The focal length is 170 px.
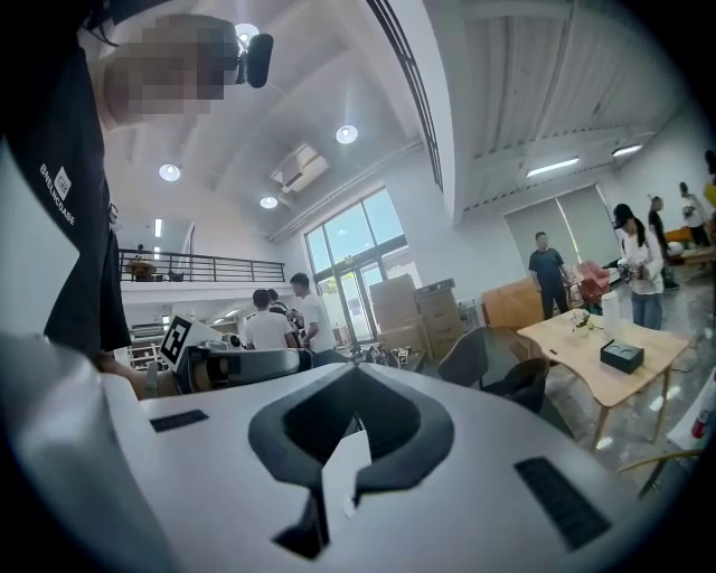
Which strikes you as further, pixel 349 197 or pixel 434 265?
pixel 349 197

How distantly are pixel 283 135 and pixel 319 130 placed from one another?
89.2cm

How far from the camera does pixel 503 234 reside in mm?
3022

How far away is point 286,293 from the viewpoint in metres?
6.191

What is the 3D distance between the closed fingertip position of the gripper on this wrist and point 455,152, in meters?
2.093

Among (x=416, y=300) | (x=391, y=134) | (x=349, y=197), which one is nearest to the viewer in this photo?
(x=416, y=300)

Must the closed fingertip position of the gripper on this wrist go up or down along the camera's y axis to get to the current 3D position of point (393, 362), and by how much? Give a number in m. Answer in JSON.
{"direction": "down", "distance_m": 0.474}

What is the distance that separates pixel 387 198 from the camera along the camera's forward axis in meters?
4.666

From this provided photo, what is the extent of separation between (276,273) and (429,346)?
228.92 inches

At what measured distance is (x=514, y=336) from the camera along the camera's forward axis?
2299 mm

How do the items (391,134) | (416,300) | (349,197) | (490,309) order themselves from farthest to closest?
(349,197)
(391,134)
(490,309)
(416,300)

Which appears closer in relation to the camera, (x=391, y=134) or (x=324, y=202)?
(x=391, y=134)

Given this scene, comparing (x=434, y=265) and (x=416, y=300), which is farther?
(x=434, y=265)

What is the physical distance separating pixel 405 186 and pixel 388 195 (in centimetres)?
64.6

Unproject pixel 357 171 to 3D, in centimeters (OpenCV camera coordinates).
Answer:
(-5.4, -315.4, 429.2)

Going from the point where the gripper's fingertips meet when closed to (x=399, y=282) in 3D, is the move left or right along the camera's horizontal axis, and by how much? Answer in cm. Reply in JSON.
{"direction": "right", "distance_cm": 71.8}

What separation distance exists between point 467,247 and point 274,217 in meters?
6.685

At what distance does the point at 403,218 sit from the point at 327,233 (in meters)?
2.820

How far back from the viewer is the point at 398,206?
4.247 metres

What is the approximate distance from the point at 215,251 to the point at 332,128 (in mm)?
4780

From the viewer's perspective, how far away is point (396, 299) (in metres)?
2.895

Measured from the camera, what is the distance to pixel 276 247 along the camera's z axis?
6.450m

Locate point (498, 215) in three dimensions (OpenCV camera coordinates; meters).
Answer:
(3.154, -1.536, 3.054)

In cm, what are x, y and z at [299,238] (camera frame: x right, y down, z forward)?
(-229.8, -169.0, 616.3)

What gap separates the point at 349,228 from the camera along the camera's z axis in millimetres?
5354

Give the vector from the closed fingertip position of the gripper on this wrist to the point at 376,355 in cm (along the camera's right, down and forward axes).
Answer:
(12.4, 44.4, 100.1)

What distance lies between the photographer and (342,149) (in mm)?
3947
